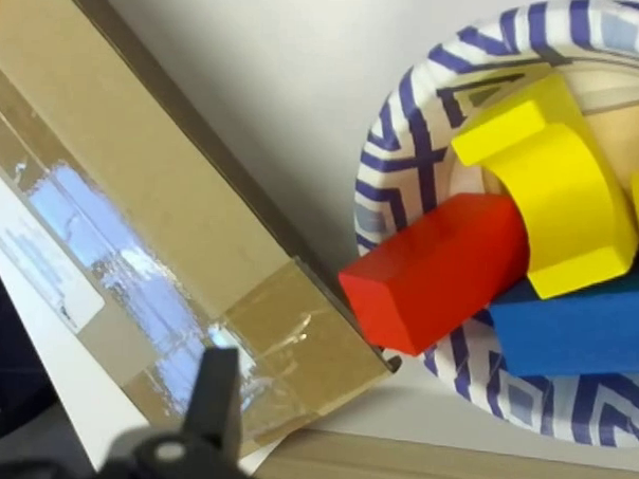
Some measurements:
In this photo, of the surface at 175,276 and the red block at 437,269, the one closer to the camera is the red block at 437,269.
Measured from the camera, the yellow arched block at 570,201 is 239 millimeters away.
The 3D distance between the yellow arched block at 570,201 and the red block at 437,269 comes to 45 millimeters.
Looking through the camera, the bowl at 528,26 is about 218 millimeters away.
From the lens, the blue block at 591,328 is about 248 millimeters away.
The estimated distance from the bowl at 528,26 to the blue block at 591,328 is 96 millimeters.
Along the camera's viewing axis, the surface at 233,55 is 320 millimeters out.
The surface at 509,450 sits 336 millimeters from the camera.
